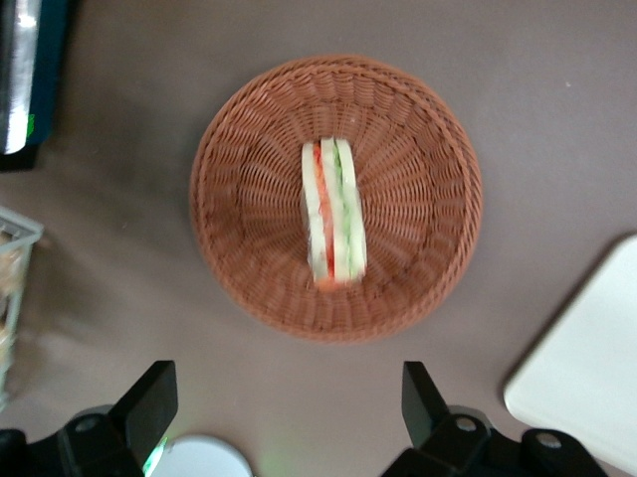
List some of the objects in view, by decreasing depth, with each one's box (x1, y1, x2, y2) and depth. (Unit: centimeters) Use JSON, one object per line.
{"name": "white plastic basket", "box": [0, 207, 44, 410], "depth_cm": 48.1}
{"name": "white cutting board", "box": [505, 236, 637, 475], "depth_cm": 46.6}
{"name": "brown wicker basket", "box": [191, 56, 482, 343], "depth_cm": 40.7}
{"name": "wrapped sandwich", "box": [302, 138, 366, 291], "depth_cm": 34.1}

